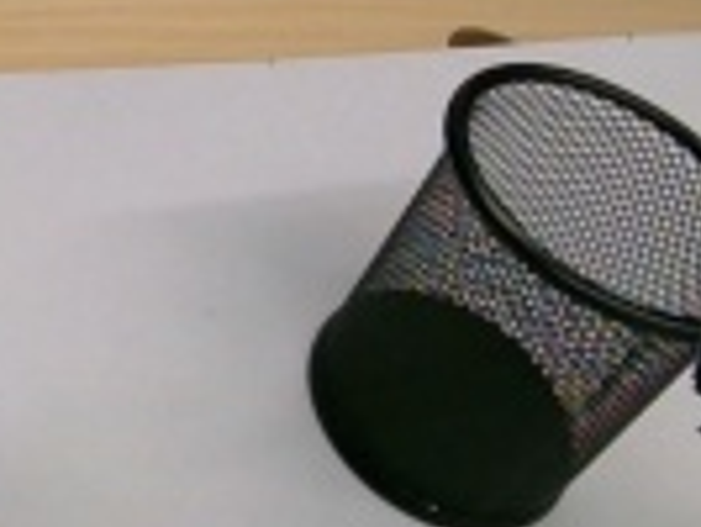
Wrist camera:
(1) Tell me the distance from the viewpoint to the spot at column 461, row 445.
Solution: The depth of the spot at column 461, row 445 is 0.311 m.
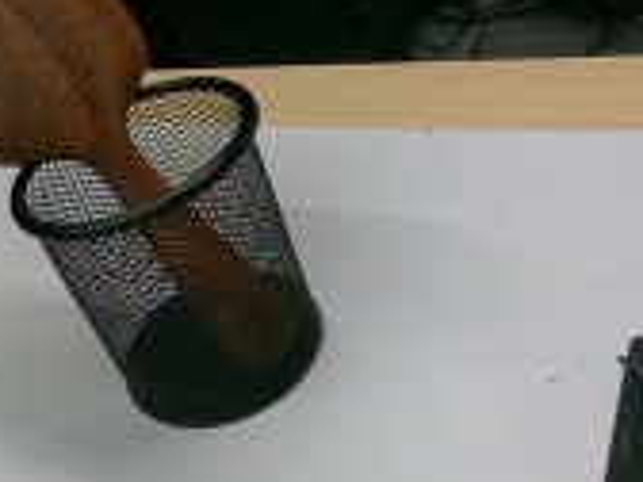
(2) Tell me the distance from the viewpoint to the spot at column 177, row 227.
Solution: The depth of the spot at column 177, row 227 is 0.252 m.
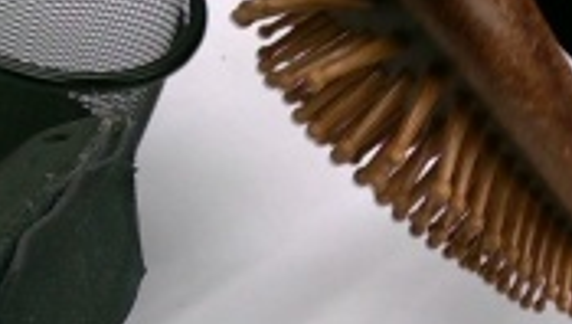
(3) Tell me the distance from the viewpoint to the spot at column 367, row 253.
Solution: The depth of the spot at column 367, row 253 is 0.329 m.
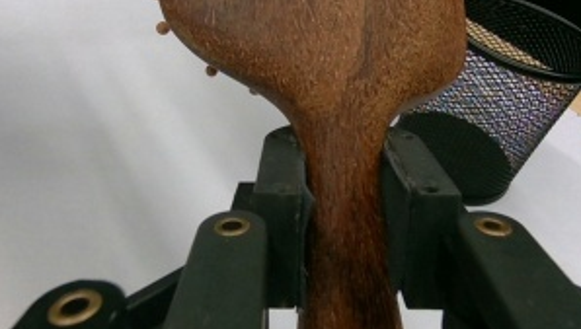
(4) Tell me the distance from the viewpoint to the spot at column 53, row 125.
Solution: The depth of the spot at column 53, row 125 is 0.247 m.
